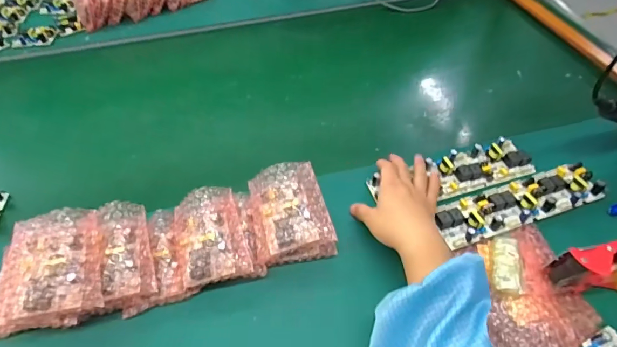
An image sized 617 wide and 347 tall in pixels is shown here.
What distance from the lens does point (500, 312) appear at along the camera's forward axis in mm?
420

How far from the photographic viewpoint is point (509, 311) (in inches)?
16.49

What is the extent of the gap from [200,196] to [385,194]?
223 millimetres

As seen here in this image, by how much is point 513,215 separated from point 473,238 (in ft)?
0.217

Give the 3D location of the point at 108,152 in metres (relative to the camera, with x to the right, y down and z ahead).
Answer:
(-0.332, -0.035, 0.621)

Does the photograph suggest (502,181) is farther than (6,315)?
Yes

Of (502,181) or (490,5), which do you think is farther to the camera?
(490,5)

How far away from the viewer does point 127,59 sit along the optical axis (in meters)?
0.825

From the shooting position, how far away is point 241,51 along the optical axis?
0.830 metres

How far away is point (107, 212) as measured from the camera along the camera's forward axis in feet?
1.449

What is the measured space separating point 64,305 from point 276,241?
23.2 centimetres

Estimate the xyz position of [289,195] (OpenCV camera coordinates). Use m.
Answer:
(-0.024, 0.028, 0.462)

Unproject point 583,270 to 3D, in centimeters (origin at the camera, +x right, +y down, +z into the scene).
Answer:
(29.7, 10.5, 40.5)

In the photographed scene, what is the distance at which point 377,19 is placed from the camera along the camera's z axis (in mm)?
885

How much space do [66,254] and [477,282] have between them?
1.396 ft

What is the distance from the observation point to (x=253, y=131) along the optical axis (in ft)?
2.192

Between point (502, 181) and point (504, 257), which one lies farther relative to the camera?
point (502, 181)

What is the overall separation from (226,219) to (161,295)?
0.367 ft

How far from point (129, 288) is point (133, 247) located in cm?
4.8

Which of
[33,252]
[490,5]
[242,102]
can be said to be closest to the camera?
[33,252]

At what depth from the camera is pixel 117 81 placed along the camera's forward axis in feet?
2.518

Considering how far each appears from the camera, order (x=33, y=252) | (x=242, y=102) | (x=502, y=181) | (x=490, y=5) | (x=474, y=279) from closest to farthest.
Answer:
(x=474, y=279) < (x=33, y=252) < (x=502, y=181) < (x=242, y=102) < (x=490, y=5)

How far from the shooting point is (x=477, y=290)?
35.9 centimetres
